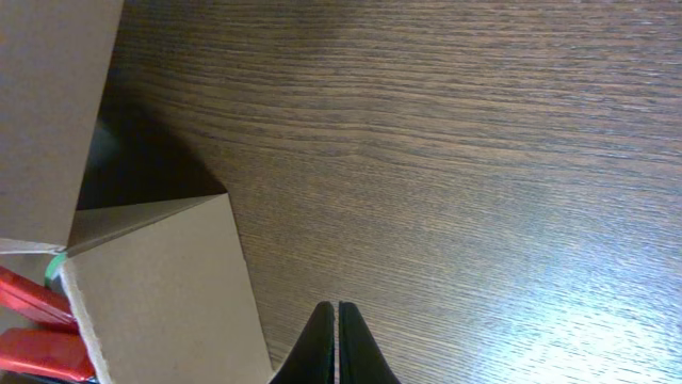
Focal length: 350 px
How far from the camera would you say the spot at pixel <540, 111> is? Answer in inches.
6.0 inches
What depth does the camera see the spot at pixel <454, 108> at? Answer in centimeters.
16.4 centimeters
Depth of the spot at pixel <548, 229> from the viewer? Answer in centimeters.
16.3 centimeters
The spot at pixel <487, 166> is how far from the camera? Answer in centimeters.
16.5 centimeters
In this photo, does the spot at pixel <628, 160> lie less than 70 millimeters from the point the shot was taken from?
No
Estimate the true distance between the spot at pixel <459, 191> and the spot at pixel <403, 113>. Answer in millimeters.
48 millimeters
